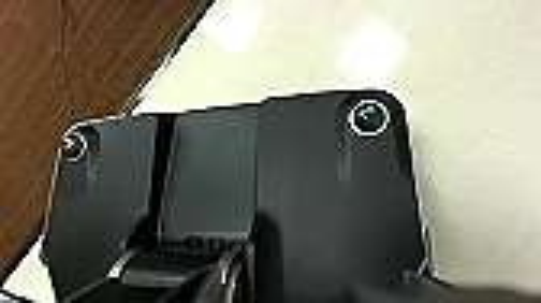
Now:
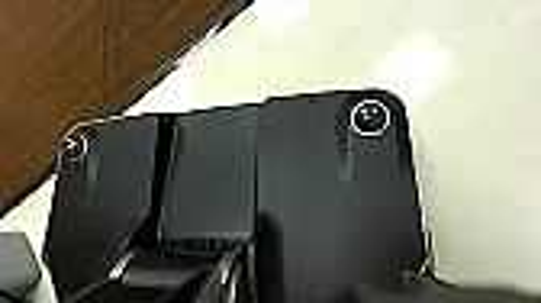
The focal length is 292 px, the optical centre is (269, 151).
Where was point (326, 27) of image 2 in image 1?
[275, 23]
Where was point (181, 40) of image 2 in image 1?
[143, 68]
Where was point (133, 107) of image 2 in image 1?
hidden
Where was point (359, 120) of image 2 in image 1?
moved
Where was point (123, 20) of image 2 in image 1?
[84, 65]
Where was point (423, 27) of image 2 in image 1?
[362, 1]
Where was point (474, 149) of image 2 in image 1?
[438, 97]
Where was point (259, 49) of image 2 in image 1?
[218, 58]
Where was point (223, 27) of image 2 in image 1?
[180, 47]
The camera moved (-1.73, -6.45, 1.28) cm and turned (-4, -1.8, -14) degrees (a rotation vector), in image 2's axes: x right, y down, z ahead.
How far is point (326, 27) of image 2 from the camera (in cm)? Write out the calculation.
In image 1: (275, 23)
Lens distortion: small
With the camera's turn undone = (275, 23) rotated by (4, 1.8, 14) degrees = (319, 4)
Shift in y = 4 - 27 = -23 px
Pixels from centre = 4 - 151 = -147 px
Depth = (focal length * move down - pixels from centre * move ahead) / shift = (292 * (-6.45) - (-147) * 1.28) / (-23) = (-1883.4 - (-188.16)) / (-23) = -1695.24 / (-23) = 73.7 cm
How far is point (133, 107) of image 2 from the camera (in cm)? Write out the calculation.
In image 1: hidden, so can't triangulate
Depth ~ 85.6 cm
